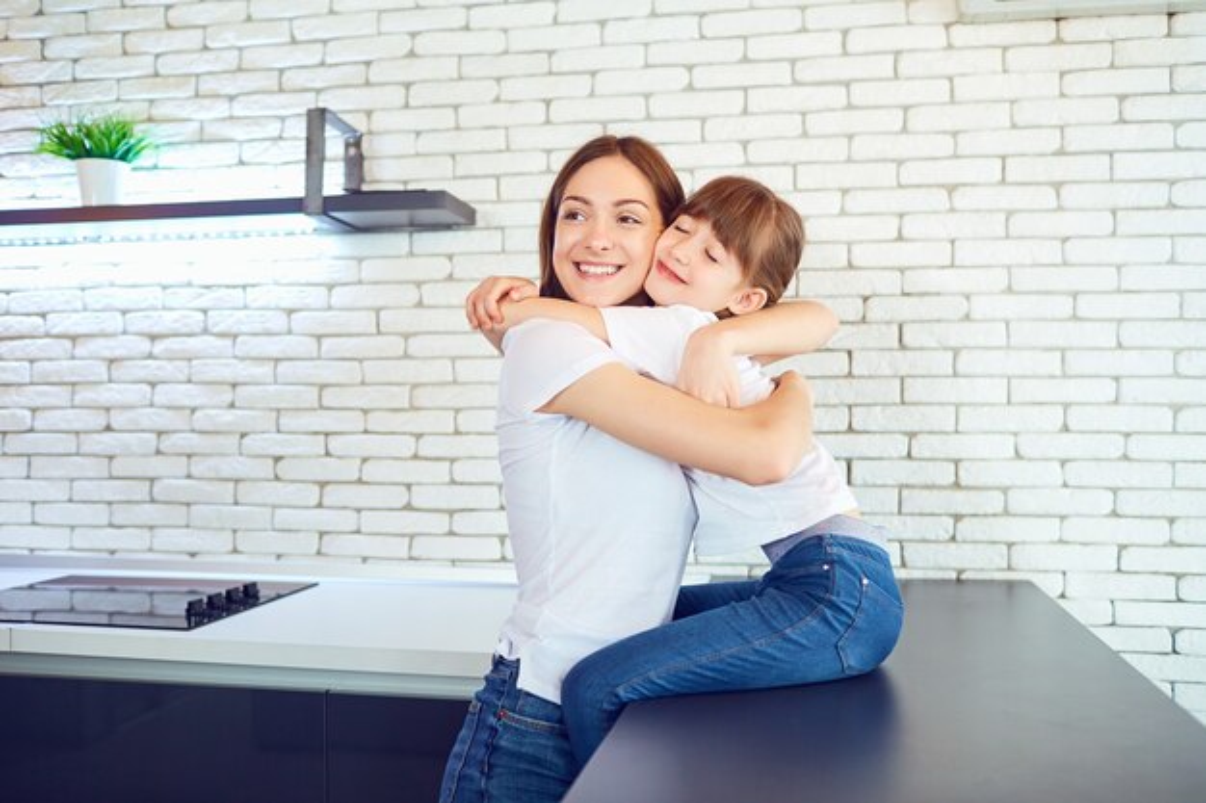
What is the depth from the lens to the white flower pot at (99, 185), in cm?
251.2
